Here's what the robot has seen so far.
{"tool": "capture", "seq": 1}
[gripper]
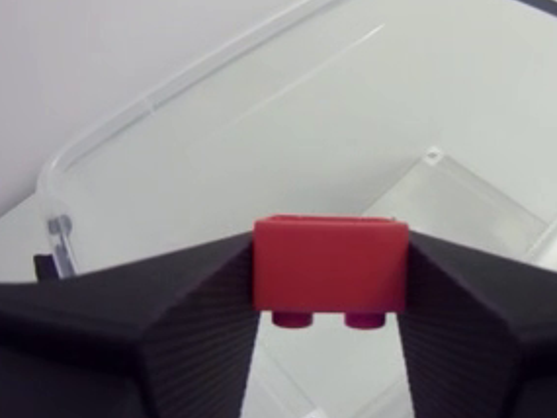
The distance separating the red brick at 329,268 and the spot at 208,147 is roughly 6.2 inches.
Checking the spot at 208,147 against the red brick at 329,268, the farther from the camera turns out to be the spot at 208,147.
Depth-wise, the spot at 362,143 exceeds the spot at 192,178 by 4.7 inches.
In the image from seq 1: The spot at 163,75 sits 19.0 inches from the camera.
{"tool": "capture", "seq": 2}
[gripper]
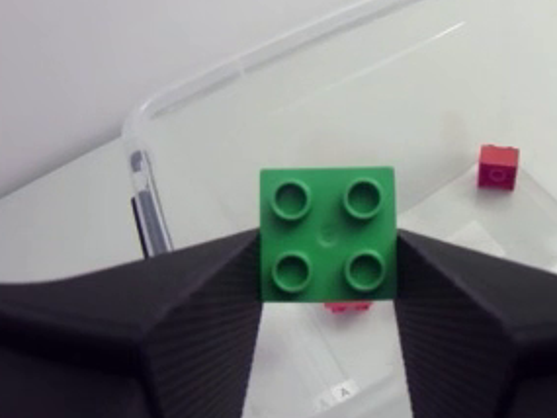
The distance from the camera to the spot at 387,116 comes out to 11.0 inches.
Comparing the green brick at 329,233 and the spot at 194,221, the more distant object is the spot at 194,221.
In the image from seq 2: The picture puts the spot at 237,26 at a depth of 18.8 inches.
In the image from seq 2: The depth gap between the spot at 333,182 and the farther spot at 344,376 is 7.2 inches.
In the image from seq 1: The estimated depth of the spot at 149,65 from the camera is 18.3 inches.
